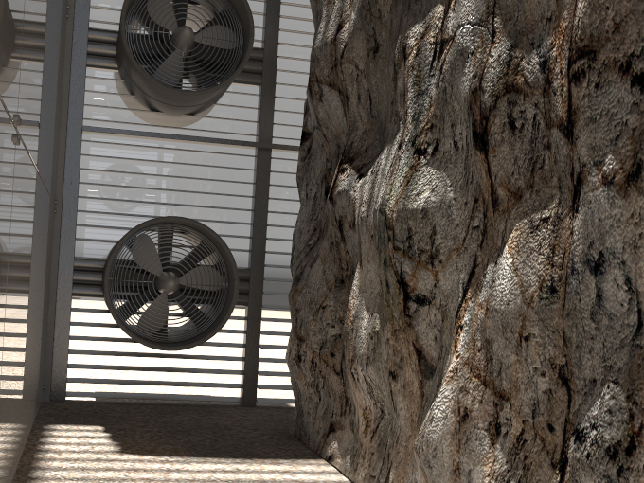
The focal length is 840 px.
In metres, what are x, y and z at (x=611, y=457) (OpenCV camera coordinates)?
(1.32, 0.99, 3.92)

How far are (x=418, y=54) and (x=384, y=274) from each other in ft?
5.59

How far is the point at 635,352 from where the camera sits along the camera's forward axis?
3918mm

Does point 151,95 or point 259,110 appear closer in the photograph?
point 151,95

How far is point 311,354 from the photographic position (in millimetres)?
8593

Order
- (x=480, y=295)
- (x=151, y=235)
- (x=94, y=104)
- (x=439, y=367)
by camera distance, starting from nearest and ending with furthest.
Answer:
(x=480, y=295) → (x=439, y=367) → (x=151, y=235) → (x=94, y=104)

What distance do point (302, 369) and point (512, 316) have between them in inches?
167

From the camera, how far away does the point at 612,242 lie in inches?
158

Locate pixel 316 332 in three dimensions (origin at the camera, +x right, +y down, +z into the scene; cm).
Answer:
(-5, 93, 853)

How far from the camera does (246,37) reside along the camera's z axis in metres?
10.4

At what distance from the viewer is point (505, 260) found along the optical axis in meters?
4.97

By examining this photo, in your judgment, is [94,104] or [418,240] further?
[94,104]

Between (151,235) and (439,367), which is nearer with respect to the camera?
(439,367)

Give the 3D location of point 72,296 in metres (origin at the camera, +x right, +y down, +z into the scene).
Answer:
(-3.30, 0.73, 10.89)

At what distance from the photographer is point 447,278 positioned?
5815 mm

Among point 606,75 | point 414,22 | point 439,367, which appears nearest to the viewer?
point 606,75

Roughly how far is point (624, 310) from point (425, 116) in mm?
2633

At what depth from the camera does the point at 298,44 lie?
1169 cm

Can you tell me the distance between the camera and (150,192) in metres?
11.3

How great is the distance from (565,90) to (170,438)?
5861 mm

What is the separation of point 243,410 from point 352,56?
5.13 meters

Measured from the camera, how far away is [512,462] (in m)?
4.77

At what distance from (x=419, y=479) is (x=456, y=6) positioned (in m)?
3.31
